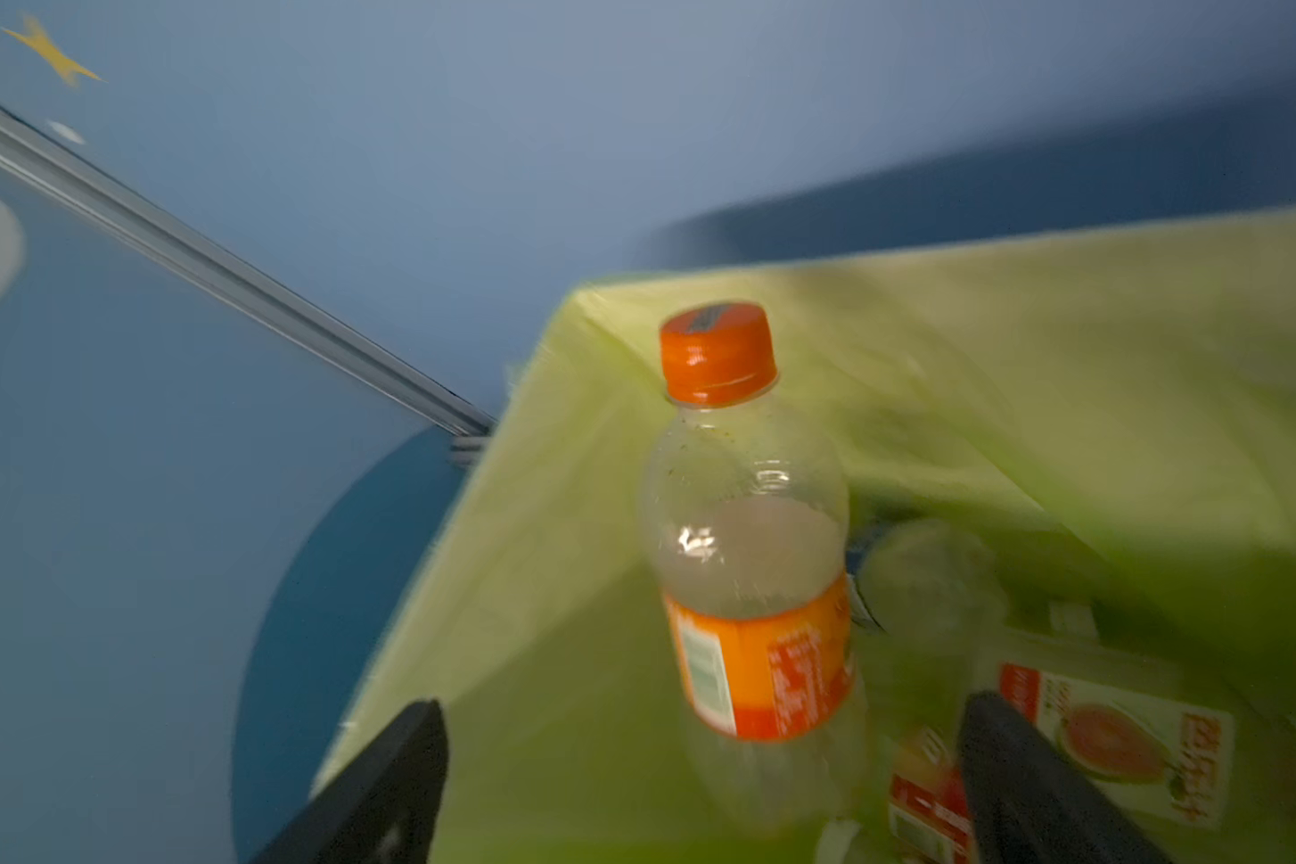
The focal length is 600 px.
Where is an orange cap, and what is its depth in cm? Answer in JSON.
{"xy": [717, 346], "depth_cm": 17.6}
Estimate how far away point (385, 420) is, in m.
0.695
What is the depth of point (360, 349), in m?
0.642
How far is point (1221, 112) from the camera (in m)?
0.204
